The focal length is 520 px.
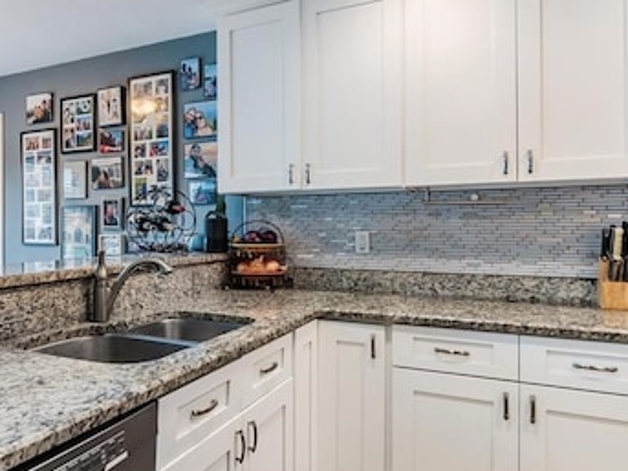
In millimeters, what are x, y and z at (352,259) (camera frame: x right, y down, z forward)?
(171, 123, 2731)

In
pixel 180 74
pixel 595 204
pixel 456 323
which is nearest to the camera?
pixel 456 323

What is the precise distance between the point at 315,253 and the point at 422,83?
0.98m

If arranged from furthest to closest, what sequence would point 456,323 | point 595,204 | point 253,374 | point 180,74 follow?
1. point 180,74
2. point 595,204
3. point 456,323
4. point 253,374

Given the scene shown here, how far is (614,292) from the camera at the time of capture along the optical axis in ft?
7.51

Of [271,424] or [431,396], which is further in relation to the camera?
[431,396]

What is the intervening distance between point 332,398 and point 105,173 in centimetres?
219

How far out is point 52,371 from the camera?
1.08 metres

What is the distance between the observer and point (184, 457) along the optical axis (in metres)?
1.19

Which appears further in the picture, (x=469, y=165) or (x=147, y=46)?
(x=147, y=46)

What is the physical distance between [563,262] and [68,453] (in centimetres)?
219

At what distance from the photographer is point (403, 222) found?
8.72 ft

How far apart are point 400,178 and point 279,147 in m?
0.58

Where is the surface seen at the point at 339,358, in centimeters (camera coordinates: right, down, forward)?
(9, 49, 215)

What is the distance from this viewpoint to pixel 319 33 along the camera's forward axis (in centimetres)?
246

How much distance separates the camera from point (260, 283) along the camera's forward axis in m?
2.59

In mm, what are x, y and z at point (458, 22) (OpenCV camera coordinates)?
(559, -860, 2289)

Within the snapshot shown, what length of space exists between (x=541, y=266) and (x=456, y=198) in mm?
449

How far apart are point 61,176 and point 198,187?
119cm

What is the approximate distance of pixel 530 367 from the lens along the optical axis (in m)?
1.95

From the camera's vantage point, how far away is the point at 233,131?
8.54ft

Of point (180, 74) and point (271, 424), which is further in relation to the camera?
point (180, 74)

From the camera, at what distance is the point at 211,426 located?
52.1 inches
